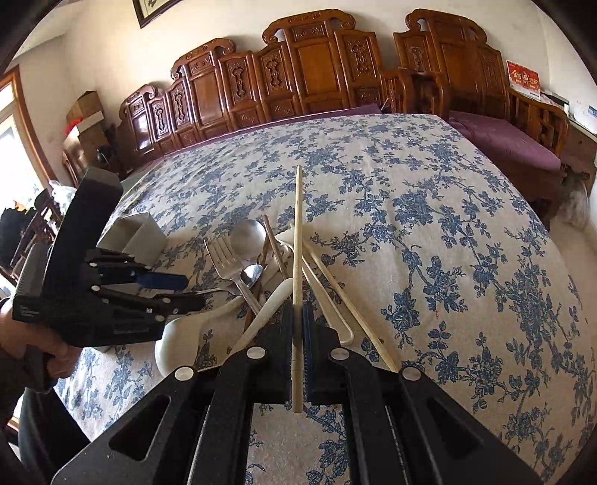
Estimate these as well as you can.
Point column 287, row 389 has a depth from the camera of 66 mm.
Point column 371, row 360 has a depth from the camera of 145 mm.
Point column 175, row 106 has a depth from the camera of 1211 mm.
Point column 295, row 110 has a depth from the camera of 1110 mm.
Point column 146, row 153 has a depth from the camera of 1465 mm.
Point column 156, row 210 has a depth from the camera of 416 mm.
